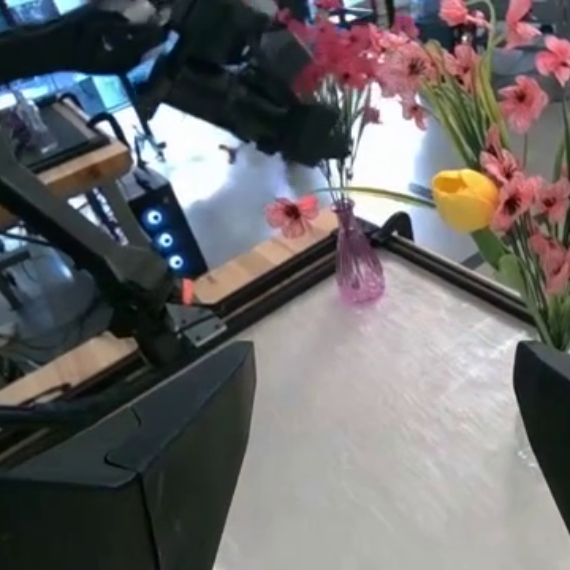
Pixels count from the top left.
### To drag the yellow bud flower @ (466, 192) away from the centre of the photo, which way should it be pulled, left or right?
Right.

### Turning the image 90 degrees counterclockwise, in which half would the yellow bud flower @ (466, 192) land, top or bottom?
Top.

